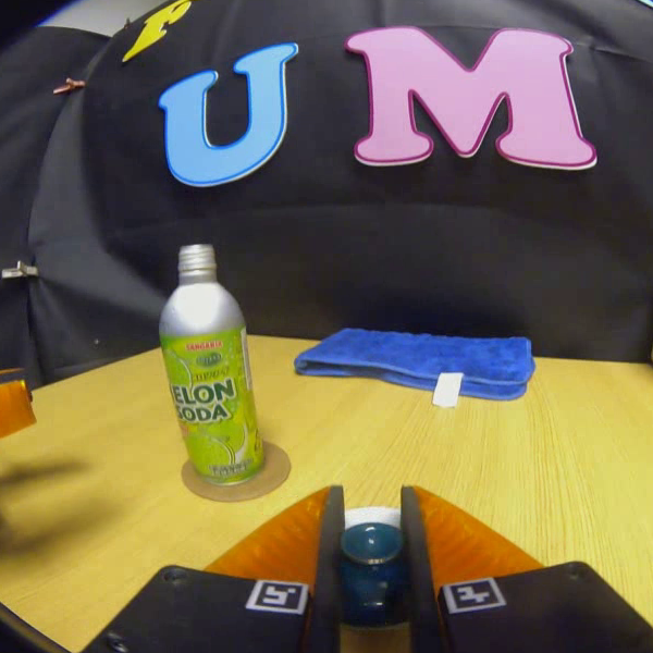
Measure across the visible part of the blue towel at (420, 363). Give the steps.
Actual size ≈ 35.9 cm
Opposite edges: (297, 357), (533, 369)
Apparent size = √((533 - 297)² + (369 - 357)²) = 236 px
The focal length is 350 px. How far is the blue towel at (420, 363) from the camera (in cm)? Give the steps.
Depth = focal length · actual size / apparent size = 350 · 35.9 / 236 = 53.2 cm
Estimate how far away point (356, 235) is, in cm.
57.4
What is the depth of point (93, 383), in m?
0.463
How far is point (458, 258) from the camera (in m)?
0.540
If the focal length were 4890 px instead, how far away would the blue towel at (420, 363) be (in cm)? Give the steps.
Depth = focal length · actual size / apparent size = 4890 · 35.9 / 236 = 743.9 cm
